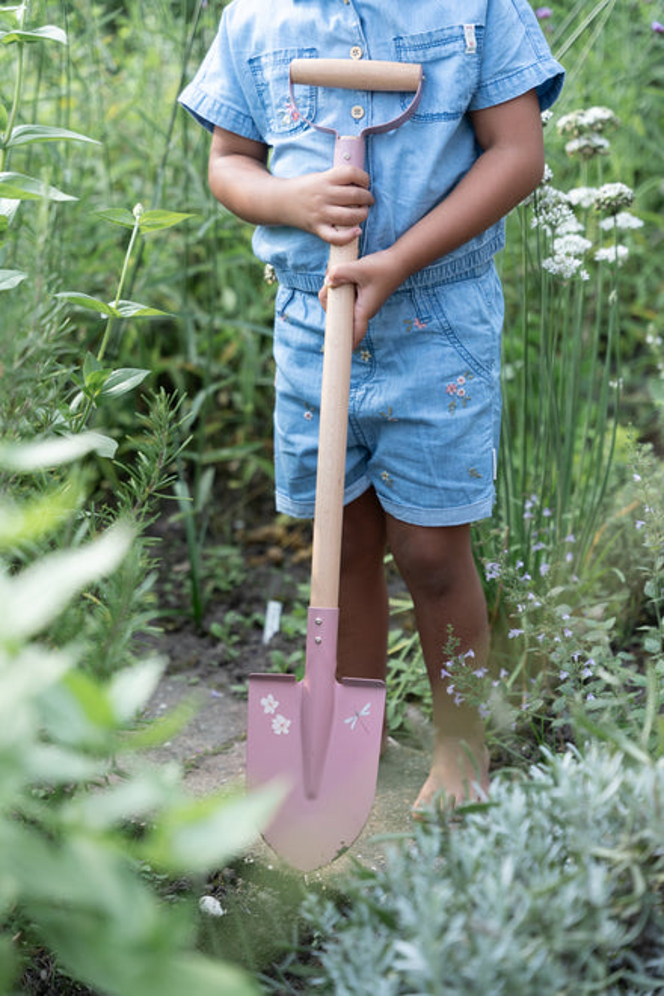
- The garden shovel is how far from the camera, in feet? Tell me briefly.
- Maybe 4.4 feet.
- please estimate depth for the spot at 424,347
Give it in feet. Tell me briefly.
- About 4.6 feet from the camera.
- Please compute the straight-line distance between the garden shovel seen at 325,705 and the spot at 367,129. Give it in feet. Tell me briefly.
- About 1.6 feet apart.
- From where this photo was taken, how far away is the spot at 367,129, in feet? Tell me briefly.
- Close to 4.4 feet.
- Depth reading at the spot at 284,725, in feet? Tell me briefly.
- Somewhere near 4.5 feet.
